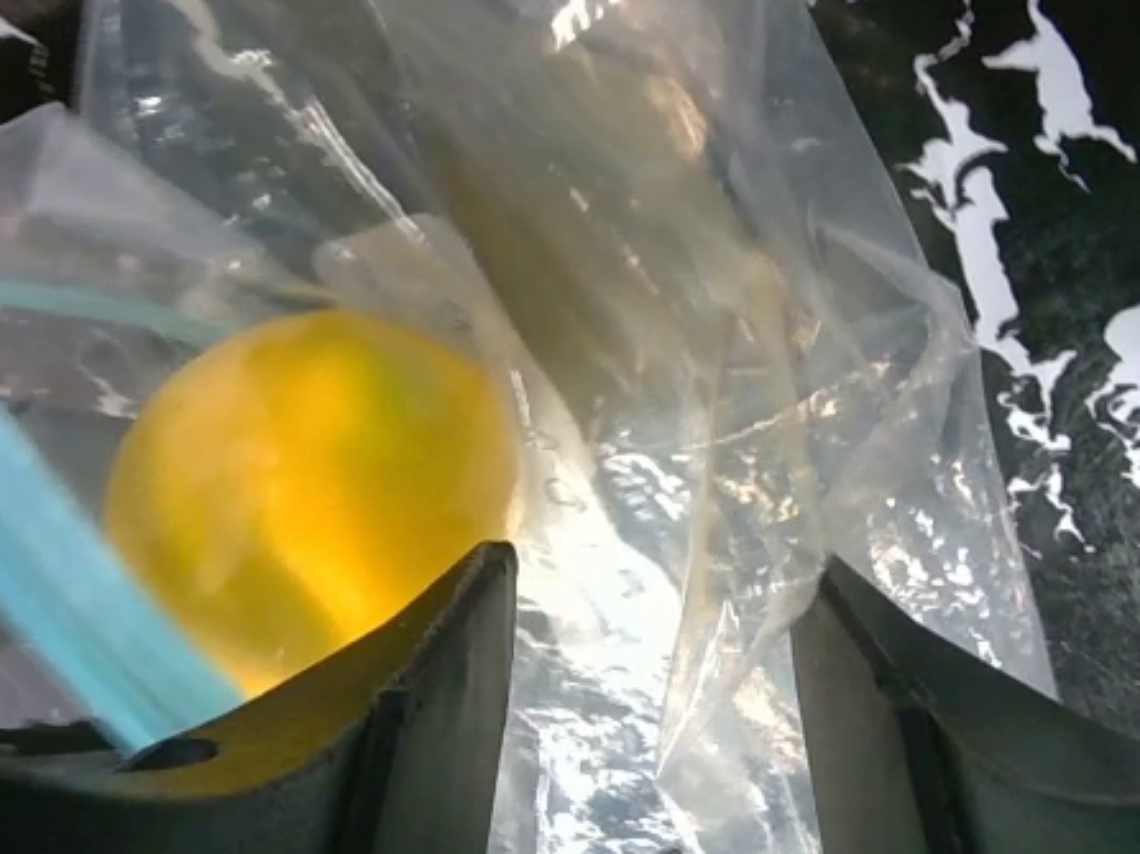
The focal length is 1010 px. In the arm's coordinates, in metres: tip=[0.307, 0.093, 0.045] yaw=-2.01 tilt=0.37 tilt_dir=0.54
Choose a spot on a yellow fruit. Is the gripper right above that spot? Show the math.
Yellow fruit: pixel (325, 461)
Spot straight below the gripper: (712, 427)
Gap right in the image ~ -0.050 m
Gap up in the image ~ 0.011 m, after correcting for the viewing angle (in raw pixels, the point is below the landing spot)
Image right, in the arm's axes = (cos(yaw), sin(yaw)) = (cos(-2.01), sin(-2.01)) = (-0.425, -0.905)
Image up, in the arm's axes = (-sin(yaw), cos(yaw)) = (0.905, -0.425)
Move = gap right * image right + gap up * image up = -0.050 * (-0.425, -0.905) + 0.011 * (0.905, -0.425) = (0.031, 0.041) m
New position = tip + move = (0.307, 0.093) + (0.031, 0.041) = (0.338, 0.134) m
Distance to move = sqrt(0.031**2 + 0.041**2) = 0.051 m
Lined up (within 0.02 m)? 0.051 >= 0.02, so no
